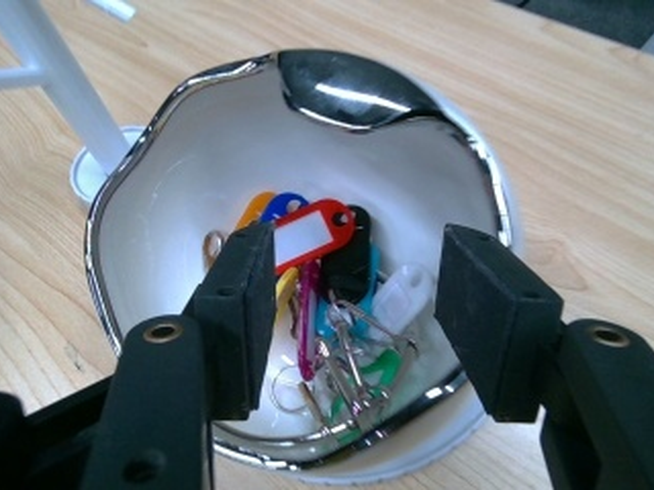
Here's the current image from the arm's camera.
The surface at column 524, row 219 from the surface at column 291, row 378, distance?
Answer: 14.4 cm
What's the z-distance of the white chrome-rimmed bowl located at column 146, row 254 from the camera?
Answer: 16.2 cm
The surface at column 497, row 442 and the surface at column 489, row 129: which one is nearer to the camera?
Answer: the surface at column 497, row 442
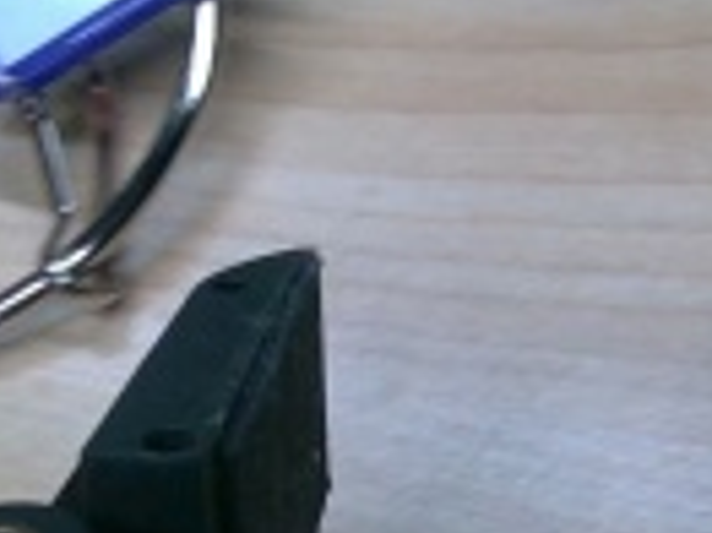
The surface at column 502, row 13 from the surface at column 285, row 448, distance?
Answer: 8.6 cm
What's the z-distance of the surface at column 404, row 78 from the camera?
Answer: 15.0 cm
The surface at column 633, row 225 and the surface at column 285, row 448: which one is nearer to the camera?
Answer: the surface at column 285, row 448
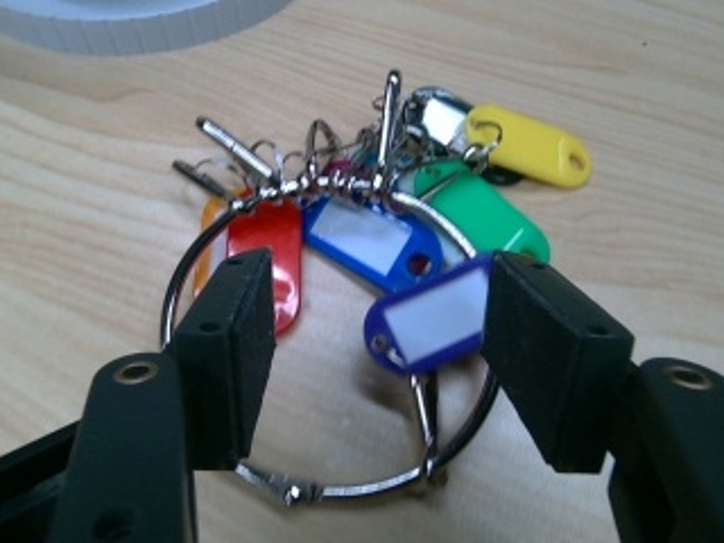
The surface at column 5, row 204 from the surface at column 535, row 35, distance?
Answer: 21.2 cm
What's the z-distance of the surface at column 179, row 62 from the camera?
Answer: 19.0 cm
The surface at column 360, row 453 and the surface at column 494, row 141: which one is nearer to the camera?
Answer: the surface at column 360, row 453
